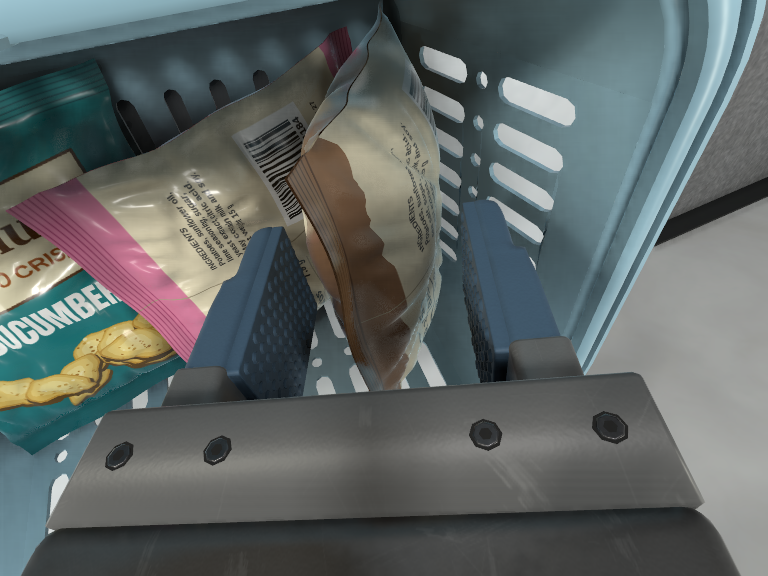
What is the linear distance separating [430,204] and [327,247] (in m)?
0.048

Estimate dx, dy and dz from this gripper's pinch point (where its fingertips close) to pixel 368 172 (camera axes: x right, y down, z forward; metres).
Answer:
(-0.002, -0.016, -0.044)

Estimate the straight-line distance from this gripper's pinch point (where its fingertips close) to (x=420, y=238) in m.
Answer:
0.023

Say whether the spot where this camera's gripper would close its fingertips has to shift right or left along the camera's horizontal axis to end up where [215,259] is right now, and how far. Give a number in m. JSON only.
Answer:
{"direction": "left", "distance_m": 0.059}

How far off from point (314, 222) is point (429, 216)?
0.050 metres

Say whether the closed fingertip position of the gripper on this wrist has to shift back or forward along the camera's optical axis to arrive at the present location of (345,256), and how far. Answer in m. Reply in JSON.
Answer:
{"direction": "back", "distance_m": 0.043}

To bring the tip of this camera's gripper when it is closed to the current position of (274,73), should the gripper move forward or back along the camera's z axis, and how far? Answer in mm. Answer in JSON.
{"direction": "forward", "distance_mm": 23}

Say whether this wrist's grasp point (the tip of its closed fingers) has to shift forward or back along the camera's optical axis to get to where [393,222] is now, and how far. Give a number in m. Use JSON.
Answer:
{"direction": "back", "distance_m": 0.030}

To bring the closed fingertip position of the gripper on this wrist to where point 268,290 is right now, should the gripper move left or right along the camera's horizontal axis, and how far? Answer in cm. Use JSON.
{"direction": "left", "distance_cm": 2.9}

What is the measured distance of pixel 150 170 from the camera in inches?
4.86

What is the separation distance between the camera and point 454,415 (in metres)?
0.063

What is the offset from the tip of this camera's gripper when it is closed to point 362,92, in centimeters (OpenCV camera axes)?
(-0.4, -4.1, -2.8)

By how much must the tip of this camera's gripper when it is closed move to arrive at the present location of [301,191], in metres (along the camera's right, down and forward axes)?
(-0.013, -0.008, -0.063)

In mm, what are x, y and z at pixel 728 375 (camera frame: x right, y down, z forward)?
(1119, 284, 1295)

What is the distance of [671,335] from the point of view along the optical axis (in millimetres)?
1420

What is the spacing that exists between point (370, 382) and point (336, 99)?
7.6cm

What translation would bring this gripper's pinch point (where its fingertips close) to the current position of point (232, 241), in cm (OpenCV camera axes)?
(-5.3, -0.8, 1.2)

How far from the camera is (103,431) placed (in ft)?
0.235

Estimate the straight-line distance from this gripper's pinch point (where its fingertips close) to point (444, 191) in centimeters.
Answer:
6.6

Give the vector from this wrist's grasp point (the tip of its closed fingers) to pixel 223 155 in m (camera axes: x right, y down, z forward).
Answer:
(-0.052, -0.035, 0.000)
